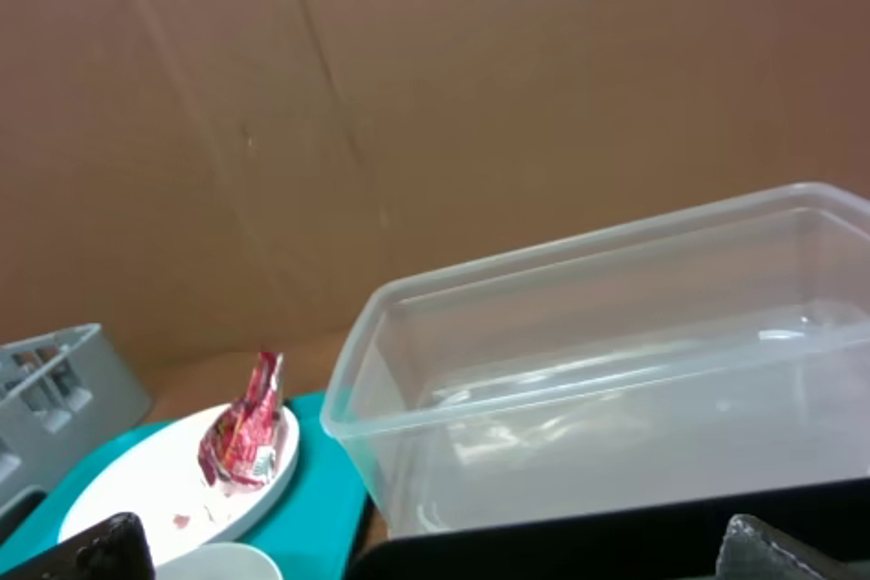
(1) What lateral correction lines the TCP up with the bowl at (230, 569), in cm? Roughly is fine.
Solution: left: 11
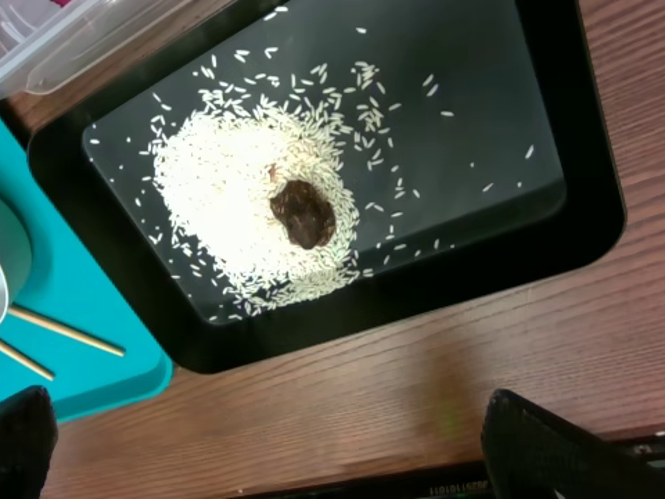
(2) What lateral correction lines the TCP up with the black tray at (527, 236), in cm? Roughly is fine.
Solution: right: 15
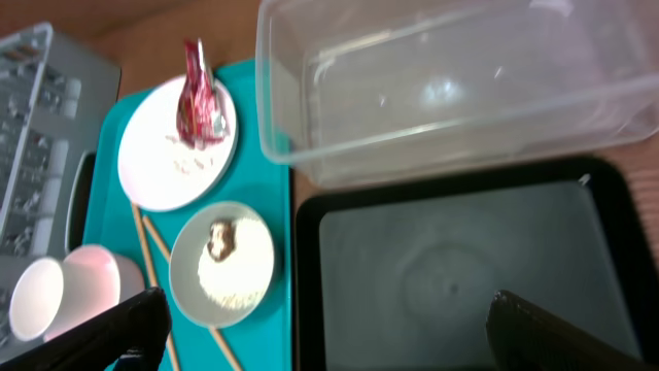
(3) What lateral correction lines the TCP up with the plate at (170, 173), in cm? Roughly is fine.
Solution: left: 21
